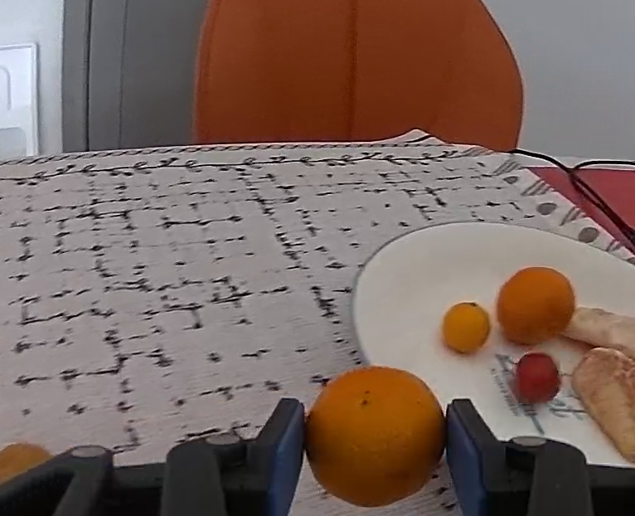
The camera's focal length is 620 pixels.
[request] From the orange located at 375,435, how far is the spot at pixel 307,398 (inches)? Round it. Answer in JSON.
[reply] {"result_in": 5}
[request] Which has the lower depth value, the patterned tablecloth located at 54,278 or the orange located at 375,435? Answer in JSON.
[reply] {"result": "orange"}
[request] Say which is nearer to the lens: the spot at pixel 99,499 or the spot at pixel 74,197. Answer in JSON.
[reply] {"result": "spot at pixel 99,499"}
[request] Depth to the spot at pixel 109,121, please. Measure in inches. Round it. Answer in JSON.
[reply] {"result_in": 63}
[request] How much distance separates the camera from the spot at pixel 172,383 (inches)? Round it. Answer in JSON.
[reply] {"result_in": 10}
[request] What's the distance to the spot at pixel 191,83 from the camera position (inches)? Round it. Answer in JSON.
[reply] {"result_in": 65}
